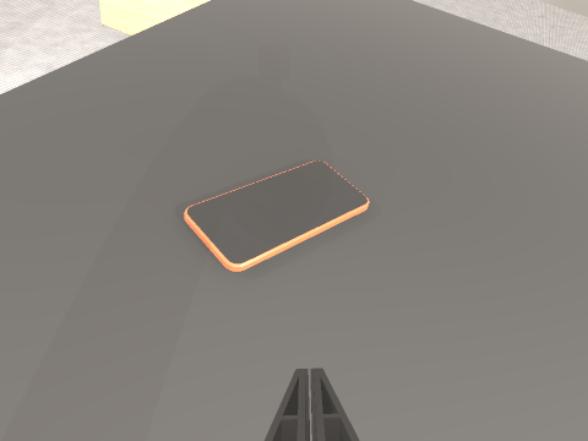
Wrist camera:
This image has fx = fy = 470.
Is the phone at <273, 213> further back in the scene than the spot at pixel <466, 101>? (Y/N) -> N.
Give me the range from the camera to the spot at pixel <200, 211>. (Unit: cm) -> ~39.1 cm.
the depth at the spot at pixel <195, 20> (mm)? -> ~684 mm.
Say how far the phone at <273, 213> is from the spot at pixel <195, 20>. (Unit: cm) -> ~41.5 cm.
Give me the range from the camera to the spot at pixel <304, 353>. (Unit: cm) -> ~32.0 cm.
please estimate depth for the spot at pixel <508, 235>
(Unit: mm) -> ~452 mm.
